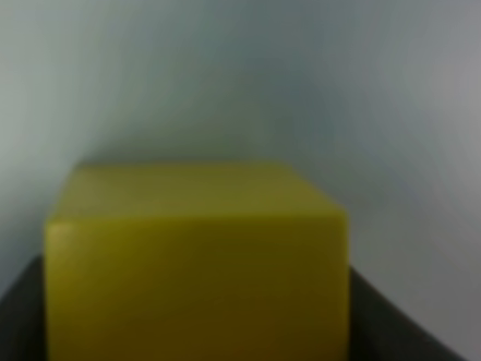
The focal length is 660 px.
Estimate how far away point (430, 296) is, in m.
0.10
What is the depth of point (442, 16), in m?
0.14
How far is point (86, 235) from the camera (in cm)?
9.8
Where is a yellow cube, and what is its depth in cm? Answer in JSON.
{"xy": [196, 269], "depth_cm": 9.9}
